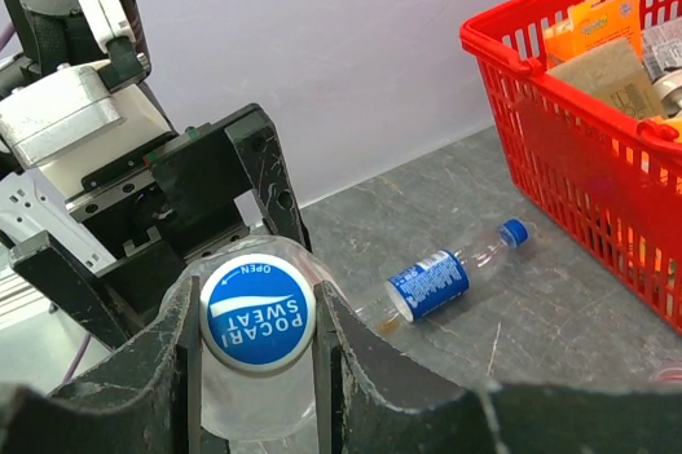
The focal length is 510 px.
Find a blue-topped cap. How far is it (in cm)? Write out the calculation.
Pixel: (258, 299)
Edges: (202, 314), (313, 314)
Span in the image = 313 - 202 = 111 px
Real span ~ 2.7 cm
Depth = focal length * real span / span in the image = 510 * 2.7 / 111 = 12.4 cm
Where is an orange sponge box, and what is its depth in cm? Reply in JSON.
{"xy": [605, 18], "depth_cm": 53.5}
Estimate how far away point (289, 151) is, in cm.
86.7
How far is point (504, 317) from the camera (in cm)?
55.9
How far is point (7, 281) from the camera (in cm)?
104.0
